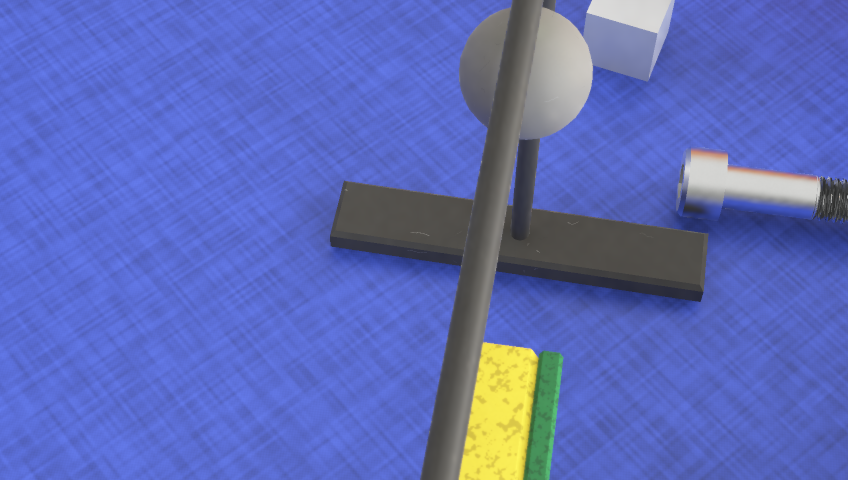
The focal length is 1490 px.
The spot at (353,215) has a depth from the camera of 64.3 cm.
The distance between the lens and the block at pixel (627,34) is 68.1 cm.
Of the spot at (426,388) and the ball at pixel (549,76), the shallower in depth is the ball at pixel (549,76).
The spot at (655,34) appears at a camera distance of 67.4 cm.
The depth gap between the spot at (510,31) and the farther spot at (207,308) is 24.1 cm.
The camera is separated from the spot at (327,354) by 61.8 cm.
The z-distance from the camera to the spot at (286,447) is 59.5 cm.
